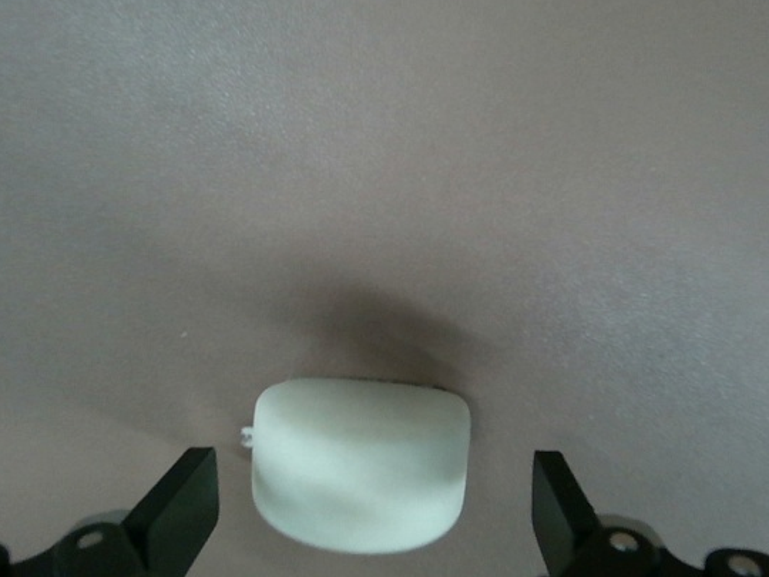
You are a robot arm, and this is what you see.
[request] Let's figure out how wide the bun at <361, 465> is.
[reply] 6.1 centimeters
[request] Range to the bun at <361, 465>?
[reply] 14.5 centimeters
